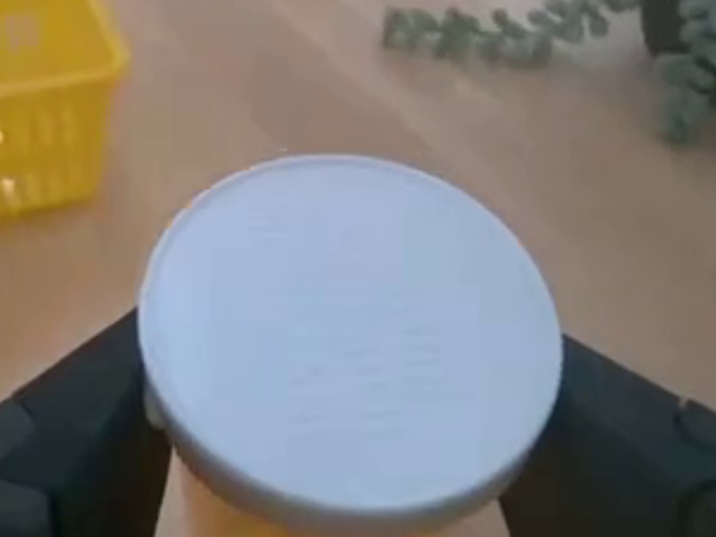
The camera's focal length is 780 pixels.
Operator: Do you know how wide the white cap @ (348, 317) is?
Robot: 4.5 cm
